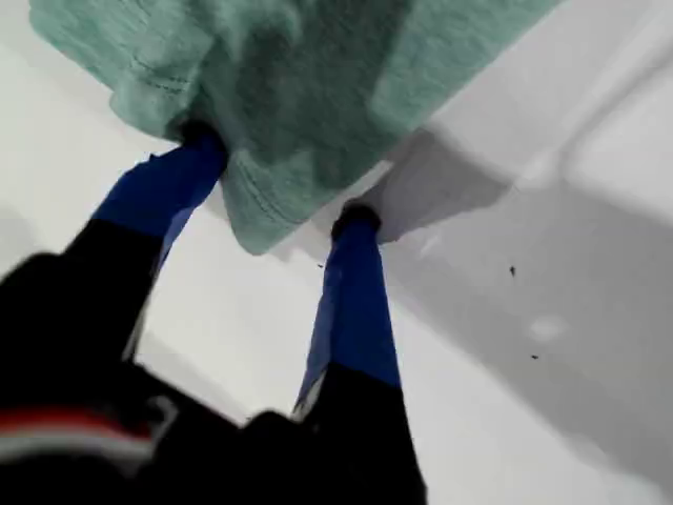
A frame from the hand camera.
The distance from the camera to the point at (167, 342) is 24.2 centimetres.
Between the point at (185, 351) and the point at (442, 451), the object deeper in the scene is the point at (185, 351).
In the real scene, the point at (167, 342) and the point at (185, 351) are separated by 1.0 centimetres, point to point.
